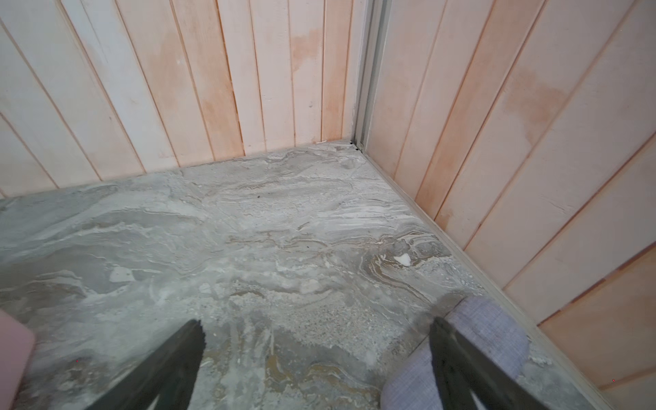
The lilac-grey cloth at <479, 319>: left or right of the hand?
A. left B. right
B
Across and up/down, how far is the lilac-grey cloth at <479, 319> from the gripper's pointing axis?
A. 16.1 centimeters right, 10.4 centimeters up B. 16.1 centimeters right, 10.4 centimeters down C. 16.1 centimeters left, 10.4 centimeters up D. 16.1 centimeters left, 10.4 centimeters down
B
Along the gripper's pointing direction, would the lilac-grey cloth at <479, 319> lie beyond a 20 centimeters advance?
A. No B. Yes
A
